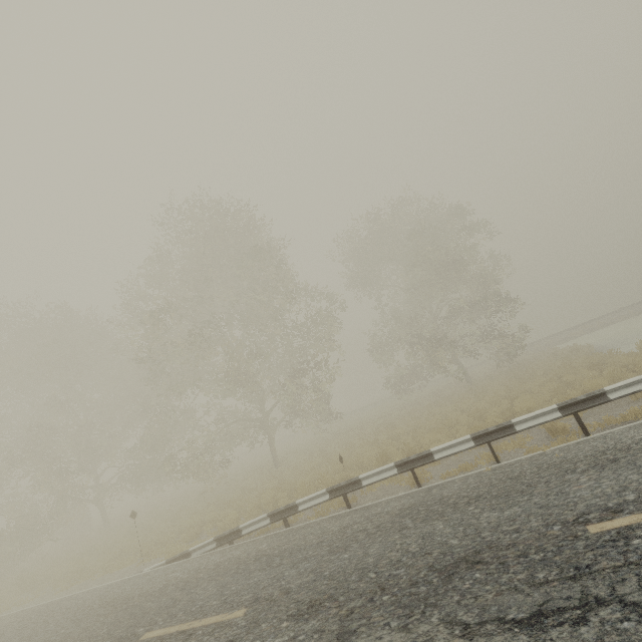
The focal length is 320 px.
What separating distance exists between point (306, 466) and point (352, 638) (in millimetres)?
12537

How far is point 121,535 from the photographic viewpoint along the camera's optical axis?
18.6 meters

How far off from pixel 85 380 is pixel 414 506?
29.0 m

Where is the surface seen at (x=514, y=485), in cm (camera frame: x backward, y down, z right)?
(-597, 305, 359)

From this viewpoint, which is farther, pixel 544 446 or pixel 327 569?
pixel 544 446

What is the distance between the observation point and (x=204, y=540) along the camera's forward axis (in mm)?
11562

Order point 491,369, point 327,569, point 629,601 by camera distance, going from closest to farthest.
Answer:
point 629,601
point 327,569
point 491,369

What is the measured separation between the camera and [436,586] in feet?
13.3

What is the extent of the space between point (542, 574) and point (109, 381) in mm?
29460

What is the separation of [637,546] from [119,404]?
31038 mm

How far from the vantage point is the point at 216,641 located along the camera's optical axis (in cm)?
474

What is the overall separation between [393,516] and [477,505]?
5.93 ft

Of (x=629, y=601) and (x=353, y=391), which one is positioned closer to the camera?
(x=629, y=601)

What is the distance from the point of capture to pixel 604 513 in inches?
164

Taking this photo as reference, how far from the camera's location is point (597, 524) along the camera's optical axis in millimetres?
4004

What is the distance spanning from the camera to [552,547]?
3922 millimetres

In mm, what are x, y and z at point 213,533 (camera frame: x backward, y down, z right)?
(-11633, 7689, -3908)

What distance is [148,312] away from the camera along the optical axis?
16.7 meters

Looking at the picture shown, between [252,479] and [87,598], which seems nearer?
[87,598]

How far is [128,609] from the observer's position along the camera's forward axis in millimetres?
7273

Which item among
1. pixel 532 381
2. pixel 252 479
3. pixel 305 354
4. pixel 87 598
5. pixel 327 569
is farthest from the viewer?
pixel 305 354

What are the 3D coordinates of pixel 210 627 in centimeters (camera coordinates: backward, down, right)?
(-517, 494, -179)
